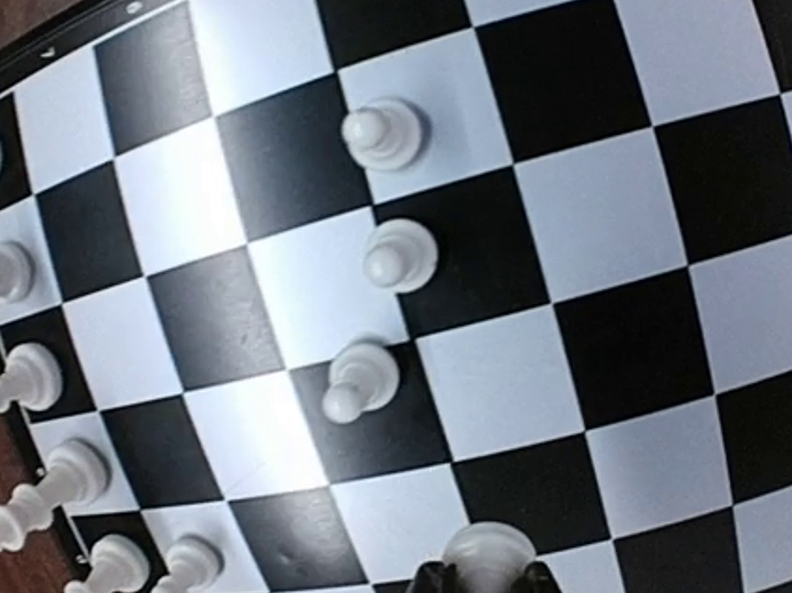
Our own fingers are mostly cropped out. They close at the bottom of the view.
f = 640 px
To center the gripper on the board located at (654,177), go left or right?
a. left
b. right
b
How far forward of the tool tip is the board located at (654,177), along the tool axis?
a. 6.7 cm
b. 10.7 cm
a
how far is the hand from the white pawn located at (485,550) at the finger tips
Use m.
0.007 m
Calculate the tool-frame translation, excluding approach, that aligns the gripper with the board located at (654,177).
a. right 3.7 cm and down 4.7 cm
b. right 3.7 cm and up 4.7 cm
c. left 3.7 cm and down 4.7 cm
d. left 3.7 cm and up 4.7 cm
b
